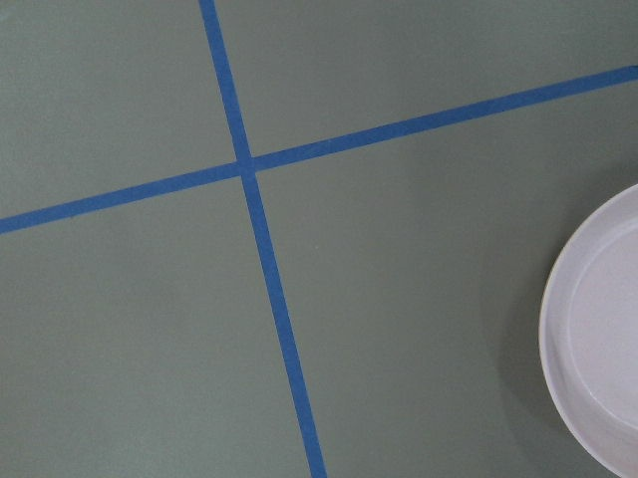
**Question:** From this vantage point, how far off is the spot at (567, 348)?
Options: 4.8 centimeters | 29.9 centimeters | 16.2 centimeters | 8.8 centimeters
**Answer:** 29.9 centimeters

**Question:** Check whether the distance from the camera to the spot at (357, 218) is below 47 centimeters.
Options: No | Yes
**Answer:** Yes

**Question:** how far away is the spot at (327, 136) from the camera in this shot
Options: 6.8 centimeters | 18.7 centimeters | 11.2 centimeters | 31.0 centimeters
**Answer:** 31.0 centimeters

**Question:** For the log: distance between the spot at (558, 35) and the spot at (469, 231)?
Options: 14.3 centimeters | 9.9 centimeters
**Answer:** 14.3 centimeters

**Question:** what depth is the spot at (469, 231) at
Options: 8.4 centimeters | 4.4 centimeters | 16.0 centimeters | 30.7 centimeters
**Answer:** 30.7 centimeters

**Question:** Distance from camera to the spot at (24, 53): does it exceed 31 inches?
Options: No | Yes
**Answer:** No

